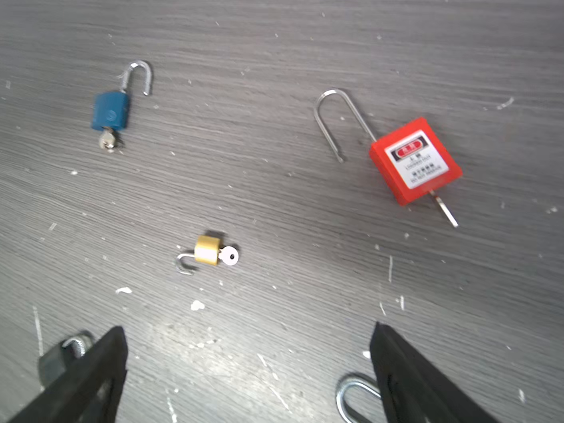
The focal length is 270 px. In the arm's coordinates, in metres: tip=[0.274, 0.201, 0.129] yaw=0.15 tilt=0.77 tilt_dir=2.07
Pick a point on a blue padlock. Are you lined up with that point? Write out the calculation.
Blue padlock: pixel (112, 102)
Where the gripper would land if it went straight down: (299, 295)
Gap right in the picture ≈ -0.179 m
Gap up in the picture ≈ 0.173 m
Picture right, in the arm's axes = (cos(yaw), sin(yaw)) = (cos(0.15), sin(0.15)) = (0.989, 0.149)
Picture up, in the arm's axes = (-sin(yaw), cos(yaw)) = (-0.149, 0.989)
Move = gap right × picture right + gap up × picture up = -0.179 × (0.989, 0.149) + 0.173 × (-0.149, 0.989) = (-0.203, 0.144) m
Target = tip + move = (0.274, 0.201) + (-0.203, 0.144) = (0.071, 0.345) m
Length of the move = √((-0.203)² + 0.144²) = 0.249 m
Lined up (within 0.02 m)? 0.249 ≥ 0.02, so no
